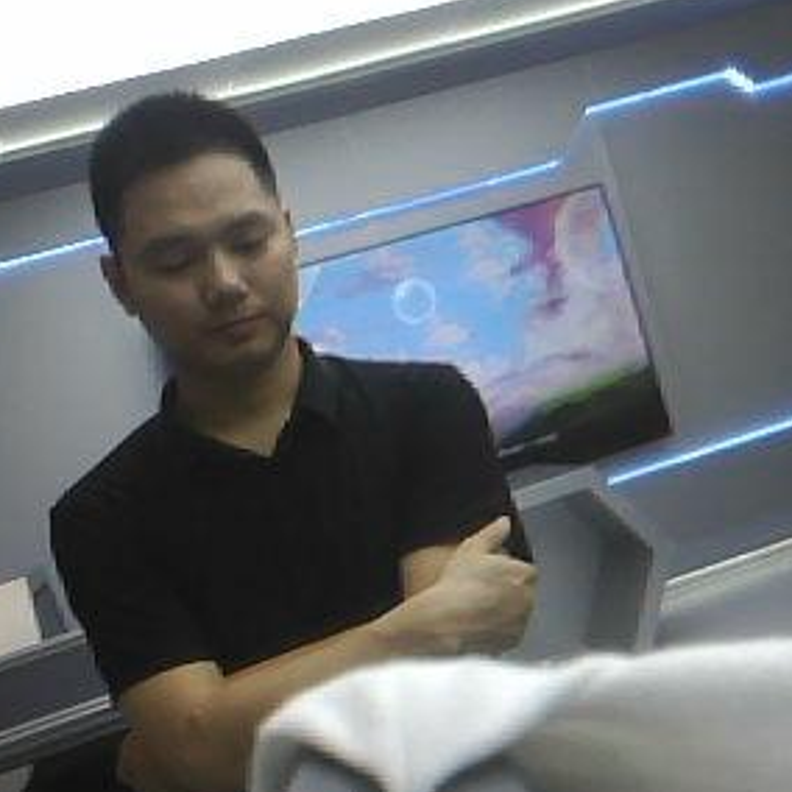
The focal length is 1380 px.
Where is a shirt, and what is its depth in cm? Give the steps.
Location: (199, 547)
Edges: (61, 579), (486, 427)
Apparent span = √((486 - 61)² + (579 - 427)²) = 451 px
Actual span ≈ 39.5 cm
Depth = focal length · actual span / apparent span = 1380 · 39.5 / 451 = 120.9 cm
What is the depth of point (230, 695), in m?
1.08
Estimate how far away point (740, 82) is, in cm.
495.8
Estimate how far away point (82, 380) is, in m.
4.50
